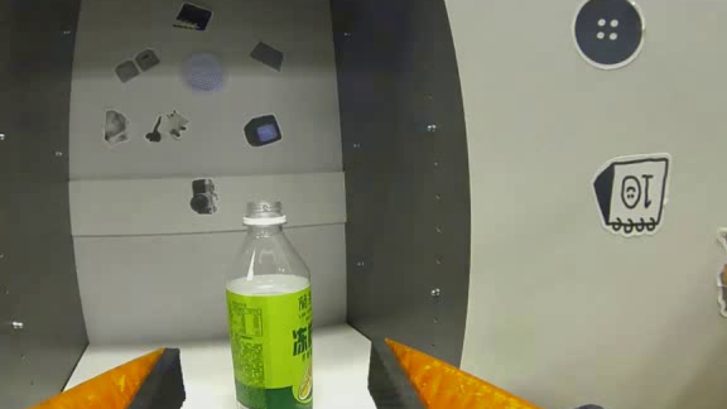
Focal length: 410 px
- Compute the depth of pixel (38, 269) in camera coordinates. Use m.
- That's 0.271 m.
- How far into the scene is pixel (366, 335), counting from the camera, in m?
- 0.484 m.
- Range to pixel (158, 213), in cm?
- Pixel (158, 213) sits about 43.5 cm away.
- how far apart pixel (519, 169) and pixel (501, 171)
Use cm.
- Close to 1.6 cm.
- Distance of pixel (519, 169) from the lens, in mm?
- I'd estimate 239 mm.
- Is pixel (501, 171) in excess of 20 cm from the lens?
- Yep
